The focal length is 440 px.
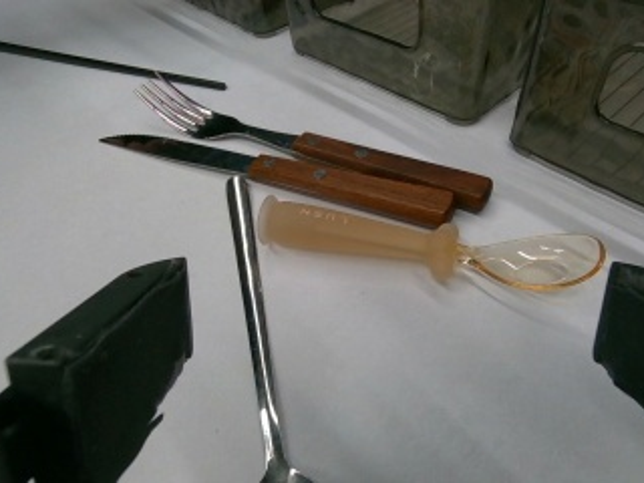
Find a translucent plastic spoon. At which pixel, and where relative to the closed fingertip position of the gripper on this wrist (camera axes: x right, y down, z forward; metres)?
[395, 240], offset (0.013, -0.009, 0.056)

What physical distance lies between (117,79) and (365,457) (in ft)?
0.96

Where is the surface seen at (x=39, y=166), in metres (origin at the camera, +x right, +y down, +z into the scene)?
(-0.155, -0.042, 0.248)

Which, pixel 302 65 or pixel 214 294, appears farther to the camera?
pixel 302 65

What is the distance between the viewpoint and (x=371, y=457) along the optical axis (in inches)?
4.98

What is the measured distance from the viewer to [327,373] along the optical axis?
0.15 m

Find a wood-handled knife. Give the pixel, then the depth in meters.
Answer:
(304, 176), 0.199 meters

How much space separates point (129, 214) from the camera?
211mm

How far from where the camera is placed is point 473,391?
0.443ft

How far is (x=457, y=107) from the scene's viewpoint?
0.22 m

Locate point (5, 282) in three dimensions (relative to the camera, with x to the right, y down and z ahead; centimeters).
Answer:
(-13.5, 1.8, 19.3)

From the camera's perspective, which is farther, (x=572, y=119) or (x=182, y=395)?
(x=572, y=119)

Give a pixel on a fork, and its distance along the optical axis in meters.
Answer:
(325, 151), 0.209 meters

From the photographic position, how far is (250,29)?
0.33m

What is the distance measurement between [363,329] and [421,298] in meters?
0.03

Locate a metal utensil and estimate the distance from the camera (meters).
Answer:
(252, 302), 0.169 meters

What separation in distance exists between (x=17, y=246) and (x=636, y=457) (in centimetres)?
25.2

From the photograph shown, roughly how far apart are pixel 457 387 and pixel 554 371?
32mm

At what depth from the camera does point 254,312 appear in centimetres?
16.5

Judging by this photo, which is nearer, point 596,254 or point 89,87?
point 596,254

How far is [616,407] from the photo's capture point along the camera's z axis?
0.12 meters
